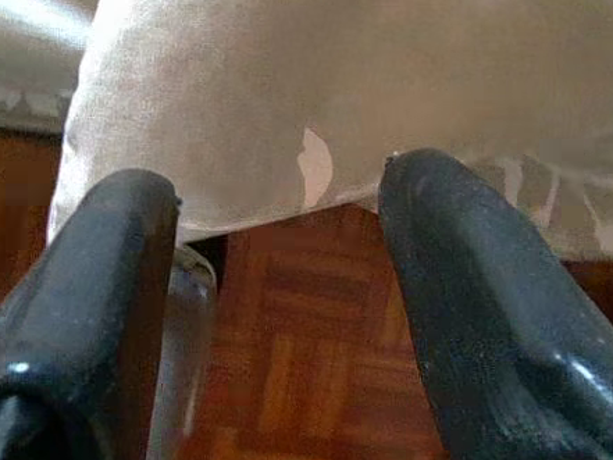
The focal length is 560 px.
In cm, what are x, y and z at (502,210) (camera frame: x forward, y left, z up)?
(7.4, -2.5, 0.2)

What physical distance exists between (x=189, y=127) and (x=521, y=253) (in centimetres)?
9.7

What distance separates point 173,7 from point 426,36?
0.210ft

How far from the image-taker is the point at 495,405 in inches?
2.43

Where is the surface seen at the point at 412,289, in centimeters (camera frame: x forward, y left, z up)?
(8.6, -1.6, -0.9)

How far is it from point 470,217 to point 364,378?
0.702 metres

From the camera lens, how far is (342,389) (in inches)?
29.18

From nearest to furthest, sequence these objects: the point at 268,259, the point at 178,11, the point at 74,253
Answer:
the point at 74,253, the point at 178,11, the point at 268,259

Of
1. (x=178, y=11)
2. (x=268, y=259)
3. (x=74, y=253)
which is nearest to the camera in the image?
(x=74, y=253)

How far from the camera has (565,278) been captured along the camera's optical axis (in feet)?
0.213

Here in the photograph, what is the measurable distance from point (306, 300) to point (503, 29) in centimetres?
59.0

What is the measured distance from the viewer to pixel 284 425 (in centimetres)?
74.2

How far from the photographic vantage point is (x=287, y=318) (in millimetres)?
715

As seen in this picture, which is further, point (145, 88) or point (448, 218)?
point (145, 88)

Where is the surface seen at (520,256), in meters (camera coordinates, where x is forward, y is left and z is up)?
(0.066, -0.025, -0.003)

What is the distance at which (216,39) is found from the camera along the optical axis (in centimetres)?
13.2

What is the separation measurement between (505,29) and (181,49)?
8.1 cm

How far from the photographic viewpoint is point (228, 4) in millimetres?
126

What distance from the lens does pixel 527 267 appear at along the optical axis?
6.4 cm

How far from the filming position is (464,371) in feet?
0.221

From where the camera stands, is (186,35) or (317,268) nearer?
(186,35)

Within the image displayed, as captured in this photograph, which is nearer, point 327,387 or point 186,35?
point 186,35

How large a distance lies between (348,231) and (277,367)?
7.94 inches
